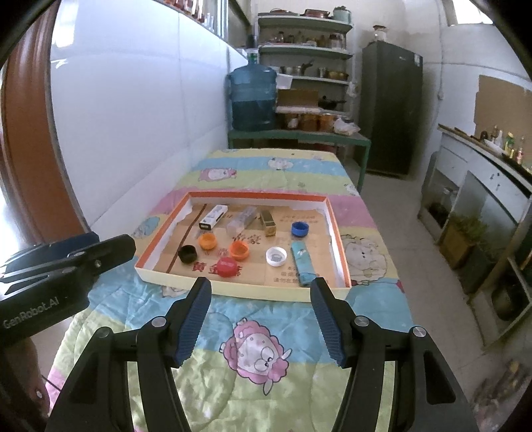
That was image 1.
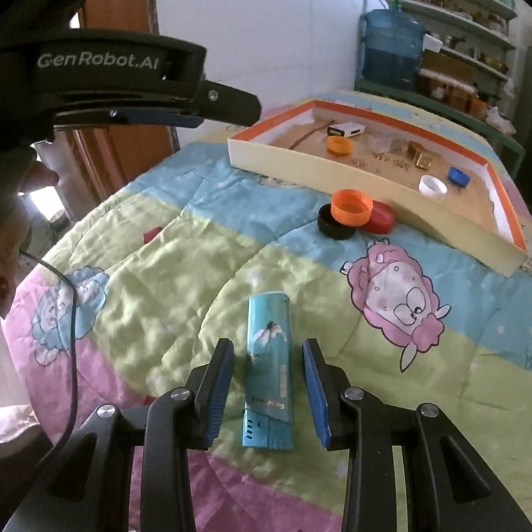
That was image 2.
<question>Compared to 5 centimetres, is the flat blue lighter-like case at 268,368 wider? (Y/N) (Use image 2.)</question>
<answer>N</answer>
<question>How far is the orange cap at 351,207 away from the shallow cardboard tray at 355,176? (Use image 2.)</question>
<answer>3.7 centimetres</answer>
